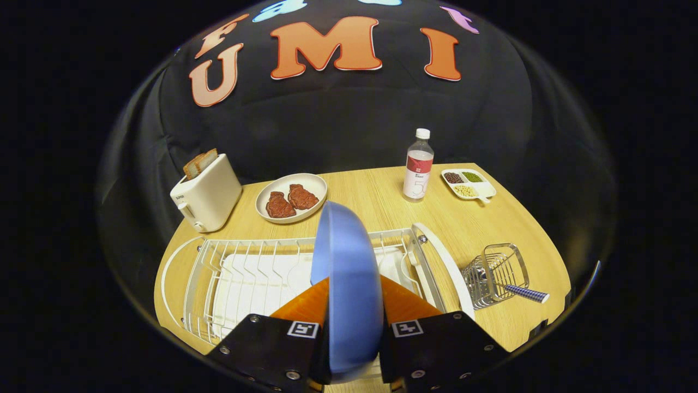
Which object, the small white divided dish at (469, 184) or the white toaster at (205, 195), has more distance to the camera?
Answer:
The small white divided dish.
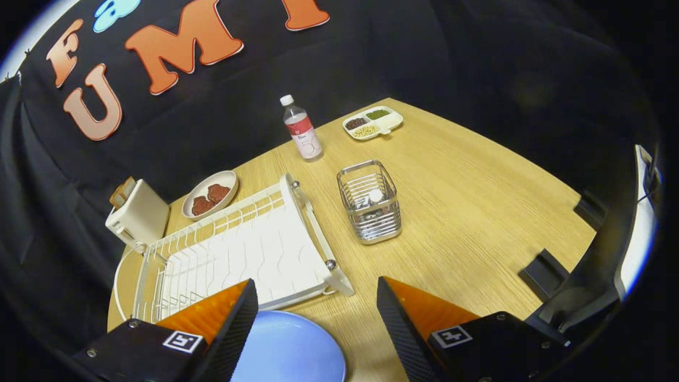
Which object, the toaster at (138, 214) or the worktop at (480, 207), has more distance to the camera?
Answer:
The toaster.
